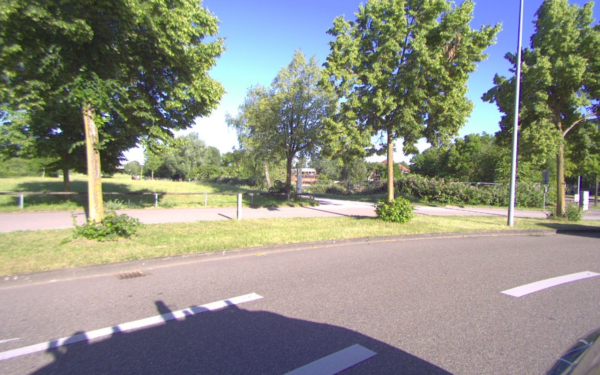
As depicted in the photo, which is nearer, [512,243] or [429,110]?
[512,243]

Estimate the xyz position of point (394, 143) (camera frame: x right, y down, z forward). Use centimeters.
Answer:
(417, -186, 1541)

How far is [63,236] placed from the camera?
7.57m

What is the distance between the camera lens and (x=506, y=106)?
17821mm

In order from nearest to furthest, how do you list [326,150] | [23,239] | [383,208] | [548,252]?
[23,239], [548,252], [326,150], [383,208]

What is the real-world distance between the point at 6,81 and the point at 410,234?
10.8 metres

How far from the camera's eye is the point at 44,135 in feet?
43.5

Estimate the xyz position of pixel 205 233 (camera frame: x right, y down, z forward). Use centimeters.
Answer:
(-253, 118, 916)

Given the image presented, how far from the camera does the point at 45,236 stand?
7.68 metres

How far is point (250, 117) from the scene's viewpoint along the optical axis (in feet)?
69.7

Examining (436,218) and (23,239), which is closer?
(23,239)

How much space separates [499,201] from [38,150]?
1204 inches

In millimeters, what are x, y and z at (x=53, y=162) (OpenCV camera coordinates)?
(-10946, -1054, 15059)

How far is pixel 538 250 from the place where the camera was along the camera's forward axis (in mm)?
8561

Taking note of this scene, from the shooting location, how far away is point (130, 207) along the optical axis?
13975 mm

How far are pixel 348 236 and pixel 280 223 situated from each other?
2896mm

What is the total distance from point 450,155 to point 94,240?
65978 mm

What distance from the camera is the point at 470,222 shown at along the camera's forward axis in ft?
45.9

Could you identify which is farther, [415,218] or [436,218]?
[436,218]

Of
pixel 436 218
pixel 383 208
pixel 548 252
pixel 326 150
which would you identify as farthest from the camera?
pixel 436 218

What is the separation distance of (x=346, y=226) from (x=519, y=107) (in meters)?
11.0

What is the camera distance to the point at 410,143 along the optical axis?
49.1 feet

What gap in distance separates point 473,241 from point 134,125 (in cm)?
996
